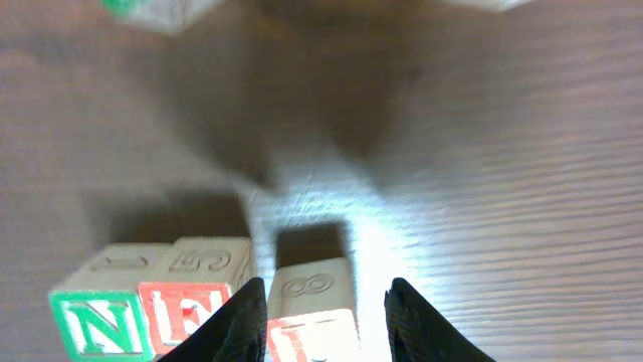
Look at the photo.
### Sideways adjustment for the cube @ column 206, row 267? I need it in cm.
My estimate is 3.9 cm to the left.

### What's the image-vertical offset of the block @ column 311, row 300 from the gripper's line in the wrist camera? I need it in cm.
Moving 1.2 cm down aligns it.

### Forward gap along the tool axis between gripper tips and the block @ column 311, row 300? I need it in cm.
The block @ column 311, row 300 is 1.0 cm ahead.

